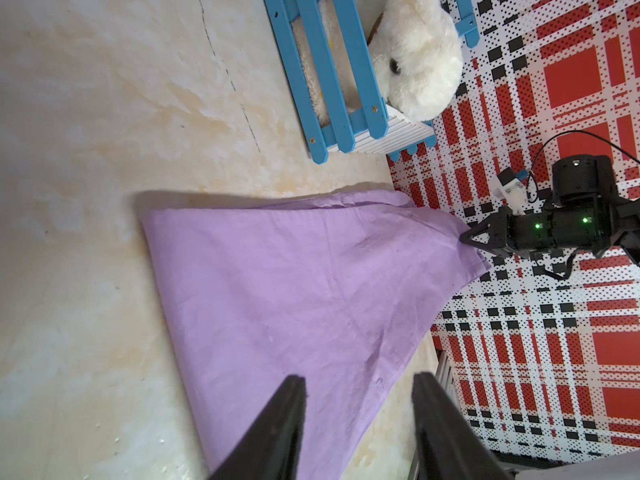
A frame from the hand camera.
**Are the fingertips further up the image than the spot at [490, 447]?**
Yes.

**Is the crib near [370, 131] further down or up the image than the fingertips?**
Up.

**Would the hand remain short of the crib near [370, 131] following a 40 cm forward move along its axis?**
No.

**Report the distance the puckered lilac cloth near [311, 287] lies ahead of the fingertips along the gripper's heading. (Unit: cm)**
16.0 cm.

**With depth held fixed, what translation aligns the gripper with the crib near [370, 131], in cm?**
Right 1.5 cm, up 5.3 cm.

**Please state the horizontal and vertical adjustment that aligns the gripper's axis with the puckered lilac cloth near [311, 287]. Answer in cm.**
Left 4.5 cm, down 7.8 cm.

